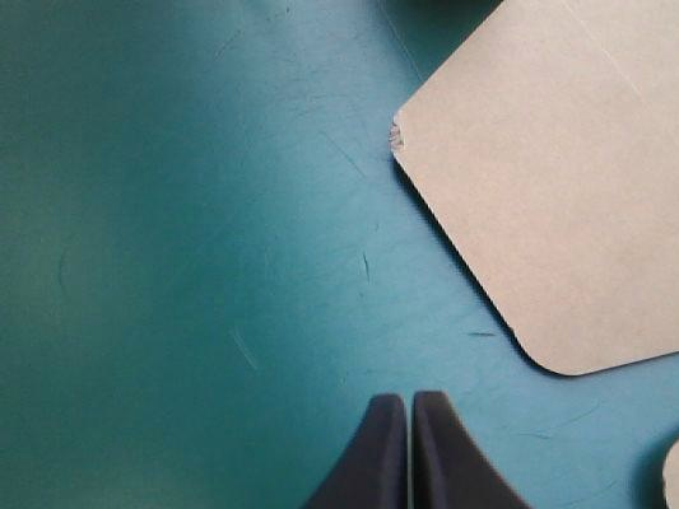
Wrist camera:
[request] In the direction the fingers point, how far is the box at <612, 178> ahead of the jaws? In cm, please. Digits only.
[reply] 12.3
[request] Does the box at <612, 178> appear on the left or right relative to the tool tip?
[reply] right
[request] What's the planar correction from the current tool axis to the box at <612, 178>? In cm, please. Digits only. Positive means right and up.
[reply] (7.5, 2.4)
